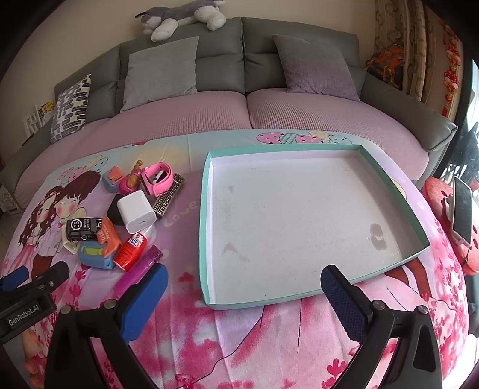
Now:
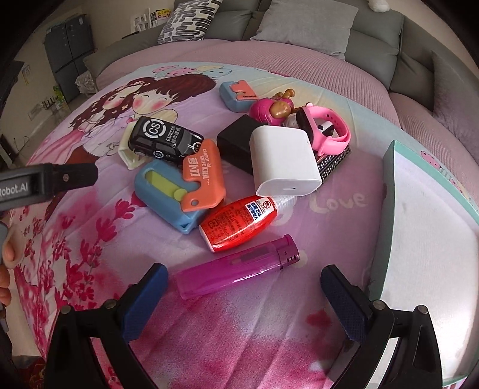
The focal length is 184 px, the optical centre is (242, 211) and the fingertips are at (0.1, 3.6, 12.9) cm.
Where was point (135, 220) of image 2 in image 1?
[87, 277]
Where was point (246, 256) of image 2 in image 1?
[137, 264]
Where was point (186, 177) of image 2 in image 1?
[100, 242]
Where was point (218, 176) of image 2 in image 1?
[113, 234]
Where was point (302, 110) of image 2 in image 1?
[141, 175]
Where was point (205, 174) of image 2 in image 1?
[107, 236]
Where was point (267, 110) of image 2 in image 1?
[125, 185]
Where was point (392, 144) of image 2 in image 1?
[208, 156]
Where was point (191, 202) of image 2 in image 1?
[106, 252]
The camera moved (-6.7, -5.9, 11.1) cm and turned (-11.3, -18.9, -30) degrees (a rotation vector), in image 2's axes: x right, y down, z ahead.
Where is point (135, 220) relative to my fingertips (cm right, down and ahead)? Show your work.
Same point in image 1: (87, 277)
Lens distortion: too large to triangulate
Depth ~ 13.2 cm
Right of the camera ~ -8.8 cm
Down from the camera ~ 0.8 cm
Offset = (right, down, depth) - fingertips = (-8.8, 0.8, 13.2) - (0.1, 3.6, 12.9) = (-8.9, -2.8, 0.3) cm
Would closing now pinch that exact spot? no
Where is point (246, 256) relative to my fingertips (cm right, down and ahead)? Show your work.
Same point in image 1: (137, 264)
Lens distortion: significant, but it mostly cancels in the depth
Corrected for the turn = (137, 264) rotated by (11.3, 18.9, 30) degrees = (204, 187)
Parallax in y = 187 - 256 = -69 px
Pixels from centre = 187 - 211 = -24 px
Depth = (focal length * move down - pixels from centre * move ahead) / parallax = (184 * (-5.9) - (-24) * 11.1) / (-69) = (-1085.6 - (-266.4)) / (-69) = -819.2 / (-69) = 11.9 cm
Right of the camera = (x - centre x) * depth / focal length = (246 - 242) * 11.9 / 184 = 0.3 cm
Down from the camera = (y - centre y) * depth / focal length = (256 - 211) * 11.9 / 184 = 2.9 cm
Offset = (right, down, depth) - fingertips = (0.3, 2.9, 11.9) - (0.1, 3.6, 12.9) = (0.2, -0.7, -1.0) cm
Would closing now pinch that exact spot? yes
